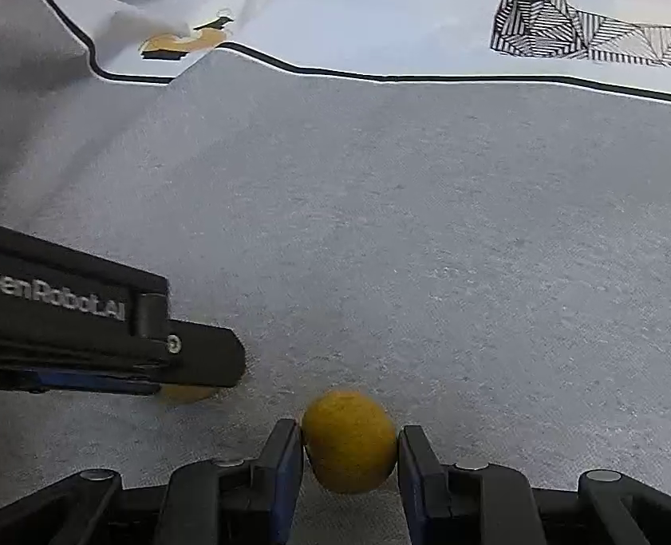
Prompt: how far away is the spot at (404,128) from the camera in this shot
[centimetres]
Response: 27.5 centimetres.

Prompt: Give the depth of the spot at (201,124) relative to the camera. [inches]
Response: 11.6 inches.

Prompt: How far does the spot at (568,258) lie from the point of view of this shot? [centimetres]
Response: 21.5 centimetres.

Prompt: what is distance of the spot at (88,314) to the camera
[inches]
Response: 4.2 inches.

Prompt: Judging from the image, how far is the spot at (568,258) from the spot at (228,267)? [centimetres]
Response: 13.5 centimetres.

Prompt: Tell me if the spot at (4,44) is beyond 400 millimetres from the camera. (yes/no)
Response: No.

